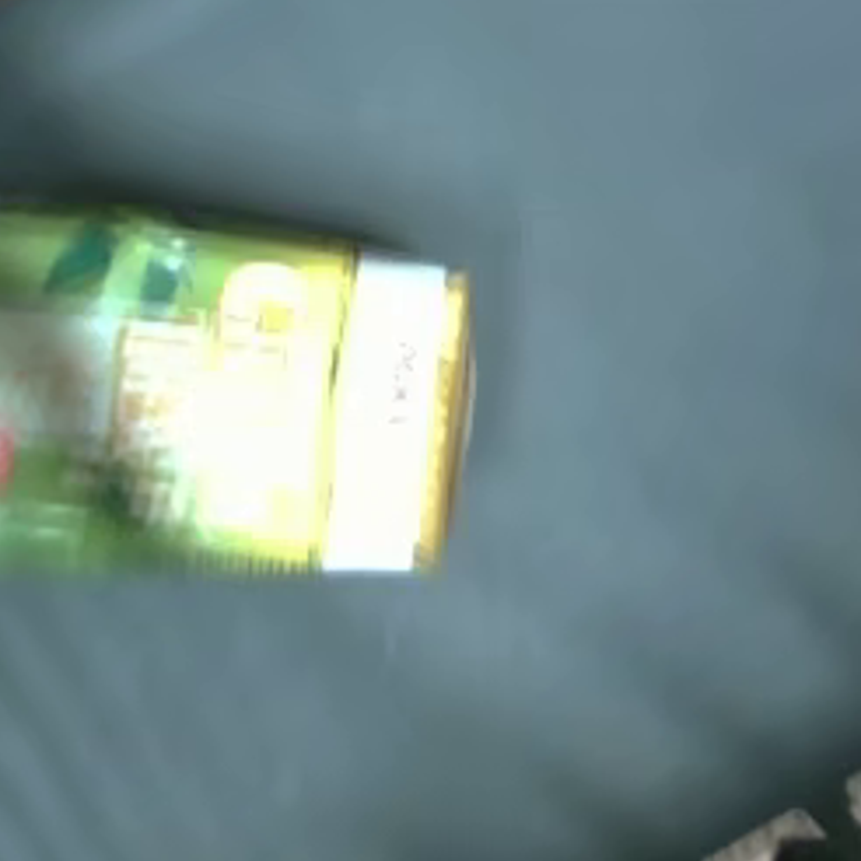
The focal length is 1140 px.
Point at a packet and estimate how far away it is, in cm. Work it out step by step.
Pixel: (71, 390)
Edges: (96, 572), (107, 212)
Span in pixels = √((107 − 96)² + (572 − 212)²) = 360 px
True span ≈ 6.9 cm
Distance from the camera = focal length × true span / span in pixels = 1140 × 6.9 / 360 = 21.9 cm
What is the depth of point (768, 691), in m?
0.26
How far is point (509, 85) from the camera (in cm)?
24.0
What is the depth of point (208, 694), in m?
0.26
